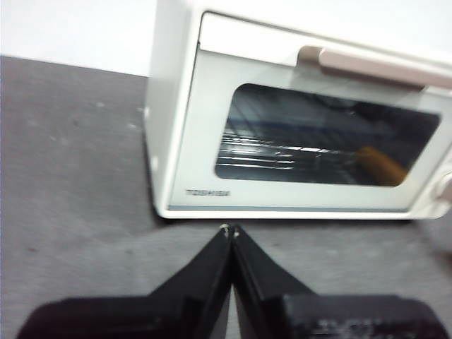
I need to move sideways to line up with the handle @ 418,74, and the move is 154 millimetres to the right.
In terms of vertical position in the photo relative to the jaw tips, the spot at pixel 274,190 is further up.
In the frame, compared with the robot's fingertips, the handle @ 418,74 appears higher.
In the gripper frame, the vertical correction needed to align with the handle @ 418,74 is 52 millimetres up.
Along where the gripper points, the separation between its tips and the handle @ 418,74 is 173 millimetres.
